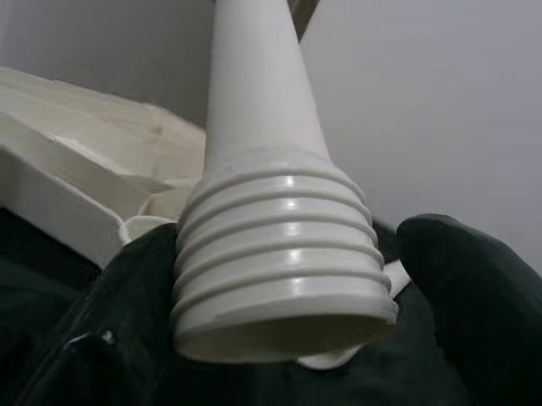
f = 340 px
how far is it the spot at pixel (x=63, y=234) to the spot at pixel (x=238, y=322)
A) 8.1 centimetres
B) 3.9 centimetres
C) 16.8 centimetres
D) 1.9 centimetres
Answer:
C)
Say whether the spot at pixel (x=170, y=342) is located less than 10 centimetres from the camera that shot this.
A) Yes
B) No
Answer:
A)
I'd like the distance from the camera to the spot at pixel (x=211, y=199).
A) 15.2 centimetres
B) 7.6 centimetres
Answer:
B)
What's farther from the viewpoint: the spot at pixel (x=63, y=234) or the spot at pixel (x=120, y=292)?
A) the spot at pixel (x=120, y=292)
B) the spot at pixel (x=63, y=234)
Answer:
B)
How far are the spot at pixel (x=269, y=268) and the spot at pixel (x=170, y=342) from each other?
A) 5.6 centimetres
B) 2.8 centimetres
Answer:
B)
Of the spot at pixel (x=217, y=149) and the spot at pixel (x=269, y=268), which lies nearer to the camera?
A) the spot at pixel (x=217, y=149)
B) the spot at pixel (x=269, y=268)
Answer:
B)
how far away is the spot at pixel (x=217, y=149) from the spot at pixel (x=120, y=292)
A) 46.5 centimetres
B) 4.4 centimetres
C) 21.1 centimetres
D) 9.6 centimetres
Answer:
B)
